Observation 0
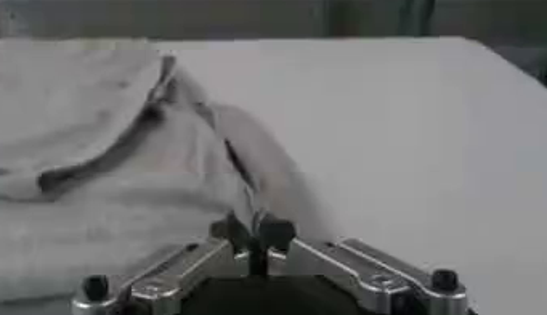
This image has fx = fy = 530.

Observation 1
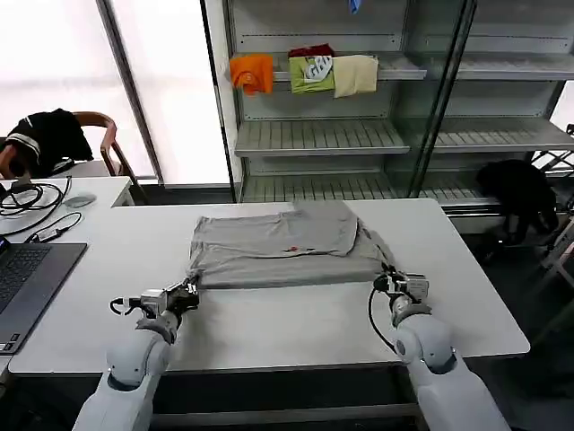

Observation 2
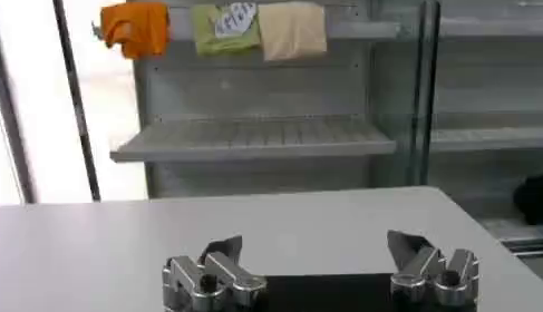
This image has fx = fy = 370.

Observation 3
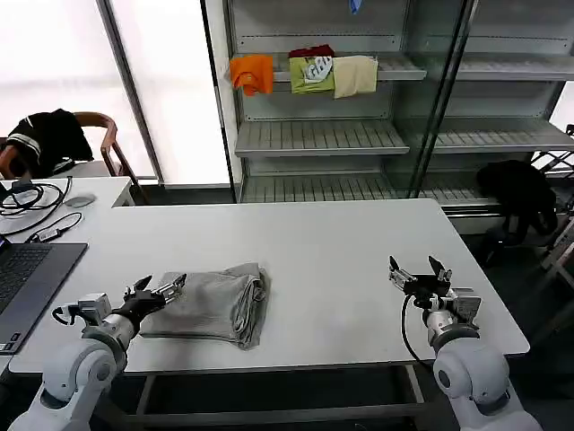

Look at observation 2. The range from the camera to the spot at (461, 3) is 142cm.
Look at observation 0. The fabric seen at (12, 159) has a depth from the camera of 32cm.
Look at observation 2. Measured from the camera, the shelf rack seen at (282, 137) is 127cm away.
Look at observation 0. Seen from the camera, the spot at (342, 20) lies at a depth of 136cm.
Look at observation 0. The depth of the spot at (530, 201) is 33cm.
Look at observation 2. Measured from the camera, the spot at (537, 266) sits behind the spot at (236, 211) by 54cm.
